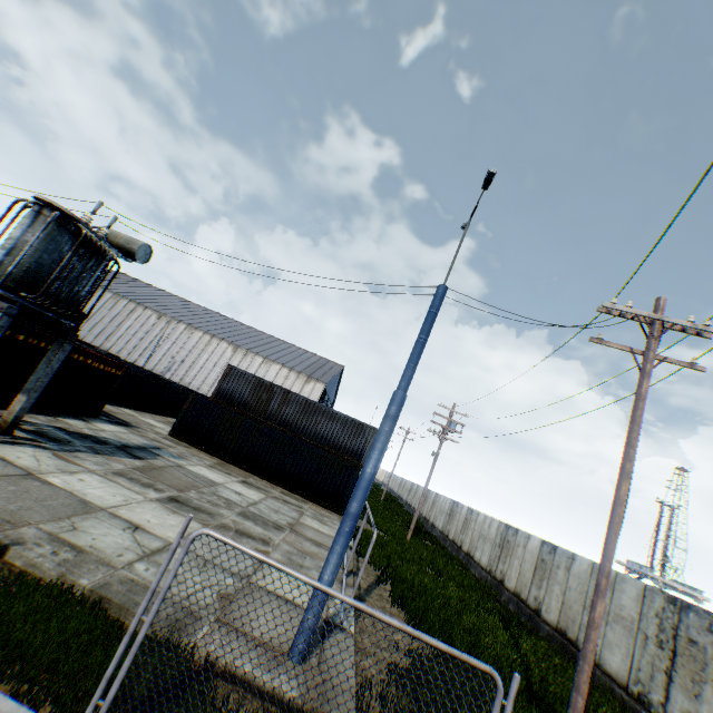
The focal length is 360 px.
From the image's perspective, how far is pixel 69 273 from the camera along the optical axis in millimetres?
10906

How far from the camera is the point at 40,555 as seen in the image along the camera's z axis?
234 inches

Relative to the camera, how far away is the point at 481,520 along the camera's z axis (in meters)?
24.0

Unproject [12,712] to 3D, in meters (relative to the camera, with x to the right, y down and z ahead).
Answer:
(-3.35, 3.47, 3.47)

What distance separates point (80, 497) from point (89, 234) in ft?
24.2

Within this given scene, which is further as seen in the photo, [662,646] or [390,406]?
[662,646]

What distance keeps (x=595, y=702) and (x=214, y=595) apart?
1029cm

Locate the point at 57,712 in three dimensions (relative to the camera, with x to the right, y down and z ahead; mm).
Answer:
(-3227, 3840, 3846)

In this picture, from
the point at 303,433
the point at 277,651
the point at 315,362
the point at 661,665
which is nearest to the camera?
the point at 277,651

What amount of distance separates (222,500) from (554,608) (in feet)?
45.2

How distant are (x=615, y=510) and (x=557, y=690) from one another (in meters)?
5.51

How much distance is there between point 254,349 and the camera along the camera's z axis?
54.7 metres

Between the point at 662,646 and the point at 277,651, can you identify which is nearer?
the point at 277,651

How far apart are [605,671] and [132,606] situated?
1367 cm

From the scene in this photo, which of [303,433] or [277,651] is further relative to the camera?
[303,433]

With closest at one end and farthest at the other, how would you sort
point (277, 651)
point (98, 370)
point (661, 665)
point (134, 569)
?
1. point (277, 651)
2. point (134, 569)
3. point (661, 665)
4. point (98, 370)

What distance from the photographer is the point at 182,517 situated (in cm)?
1030

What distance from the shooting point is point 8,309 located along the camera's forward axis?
9.09 metres

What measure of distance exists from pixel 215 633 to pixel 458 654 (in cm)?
440

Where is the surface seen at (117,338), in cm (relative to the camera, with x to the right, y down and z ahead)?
(-3492, -269, 5209)

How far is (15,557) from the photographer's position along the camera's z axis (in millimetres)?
5797

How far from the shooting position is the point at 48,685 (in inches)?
158

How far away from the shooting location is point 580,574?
13539mm
